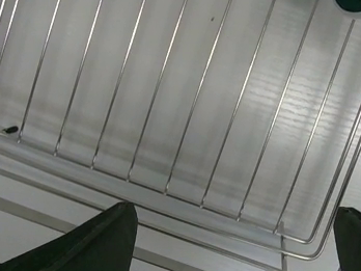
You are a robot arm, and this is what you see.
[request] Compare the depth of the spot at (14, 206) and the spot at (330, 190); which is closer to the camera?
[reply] the spot at (14, 206)
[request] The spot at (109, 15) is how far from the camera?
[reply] 337 mm
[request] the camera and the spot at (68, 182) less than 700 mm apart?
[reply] yes
